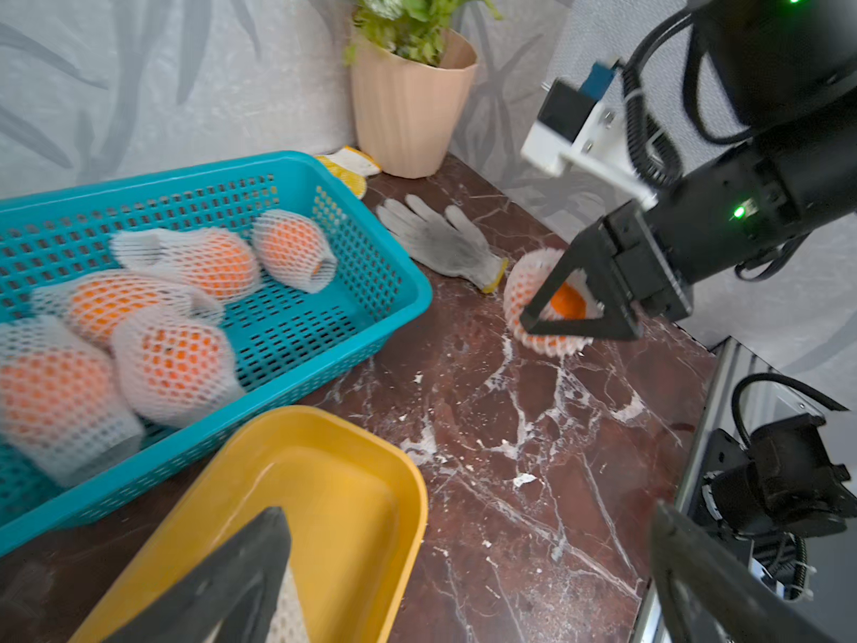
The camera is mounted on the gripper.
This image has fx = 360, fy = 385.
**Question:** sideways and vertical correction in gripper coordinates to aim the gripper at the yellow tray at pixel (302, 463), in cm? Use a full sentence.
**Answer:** In the gripper's frame, pointing the fingers straight at the yellow tray at pixel (302, 463) calls for a shift of 15.2cm left and 17.5cm down.

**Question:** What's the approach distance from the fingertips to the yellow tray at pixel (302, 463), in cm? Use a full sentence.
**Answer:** Measured along the approach axis, the fingertips are short of the yellow tray at pixel (302, 463) by 18.1cm.

